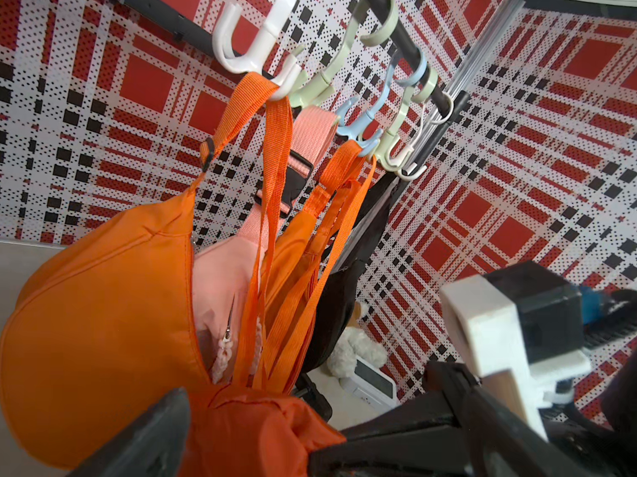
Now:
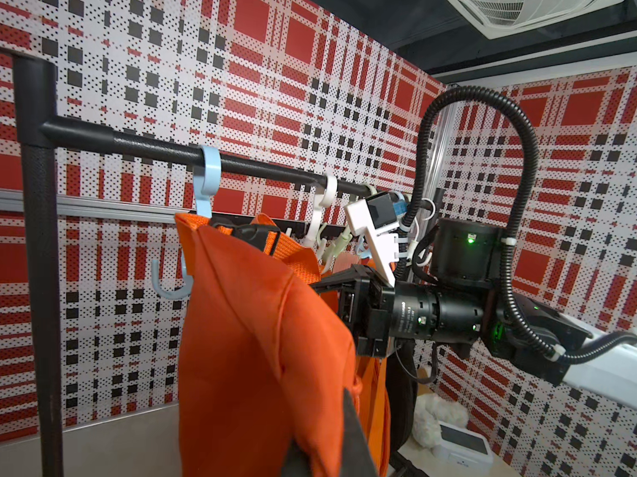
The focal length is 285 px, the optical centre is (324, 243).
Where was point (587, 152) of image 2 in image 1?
[634, 128]
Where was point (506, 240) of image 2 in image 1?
moved
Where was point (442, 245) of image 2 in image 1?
moved
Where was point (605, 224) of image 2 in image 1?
[611, 216]
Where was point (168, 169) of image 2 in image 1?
out of view
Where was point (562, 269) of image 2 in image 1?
[541, 249]
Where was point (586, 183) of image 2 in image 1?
[614, 164]
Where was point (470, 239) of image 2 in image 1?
moved
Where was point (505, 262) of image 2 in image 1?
moved
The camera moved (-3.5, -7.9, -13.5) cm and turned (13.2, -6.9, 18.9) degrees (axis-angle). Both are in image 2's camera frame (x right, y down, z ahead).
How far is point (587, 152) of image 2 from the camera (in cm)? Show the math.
In image 1: (634, 128)
Lens distortion: small
Corrected for the turn = (634, 128) rotated by (-13.2, 6.9, -18.9) degrees = (631, 88)
Shift in y = 88 − 152 = -64 px
Pixels from centre = 88 − 243 = -155 px
Depth = (focal length × move down − pixels from centre × move ahead) / shift = (285 × (-7.9) − (-155) × (-13.5)) / (-64) = (-2251.5 − 2092.5) / (-64) = -4344 / (-64) = 67.9 cm
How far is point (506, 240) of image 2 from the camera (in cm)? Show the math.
In image 1: it moved, so can't triangulate
Depth ≈ 26.7 cm
